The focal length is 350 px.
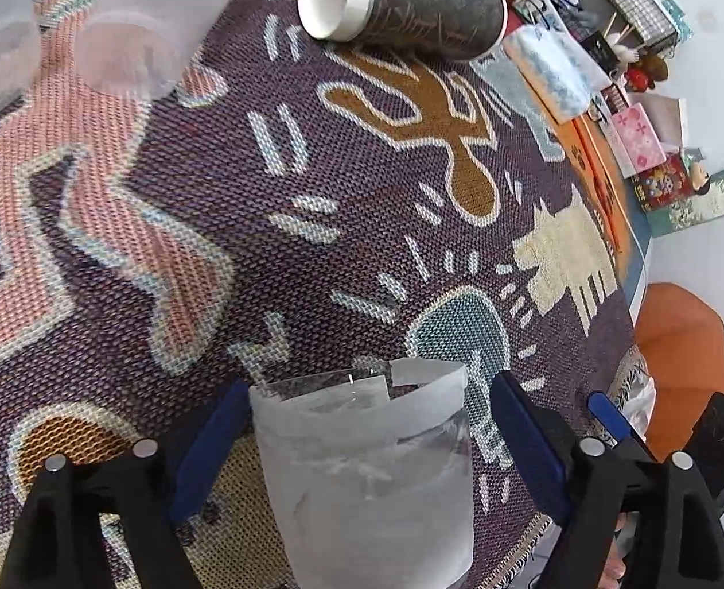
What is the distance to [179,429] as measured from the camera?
0.080m

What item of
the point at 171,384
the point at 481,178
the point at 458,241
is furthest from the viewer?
the point at 481,178

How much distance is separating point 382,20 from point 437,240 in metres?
0.139

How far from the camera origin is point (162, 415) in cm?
10.9

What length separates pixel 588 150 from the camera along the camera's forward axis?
1.477ft

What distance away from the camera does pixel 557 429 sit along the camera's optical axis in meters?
0.081

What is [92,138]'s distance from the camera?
0.109 metres

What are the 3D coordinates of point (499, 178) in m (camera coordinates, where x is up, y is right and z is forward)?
(0.091, 0.109, 0.253)

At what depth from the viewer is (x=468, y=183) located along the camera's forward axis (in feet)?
0.752

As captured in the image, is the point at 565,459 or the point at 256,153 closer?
the point at 565,459

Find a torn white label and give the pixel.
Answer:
(368, 494)

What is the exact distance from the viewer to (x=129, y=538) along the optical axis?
1.73 inches

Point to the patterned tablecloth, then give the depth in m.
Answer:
(253,213), 0.144 m

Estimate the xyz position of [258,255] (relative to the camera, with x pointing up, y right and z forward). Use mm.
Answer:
(16, -43, 142)

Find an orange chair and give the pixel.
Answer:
(678, 351)

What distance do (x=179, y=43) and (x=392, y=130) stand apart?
13.4cm

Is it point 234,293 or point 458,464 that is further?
point 234,293

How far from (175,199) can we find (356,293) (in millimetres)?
92

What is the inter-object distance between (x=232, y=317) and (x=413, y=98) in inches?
7.51

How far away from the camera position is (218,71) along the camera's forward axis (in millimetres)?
147
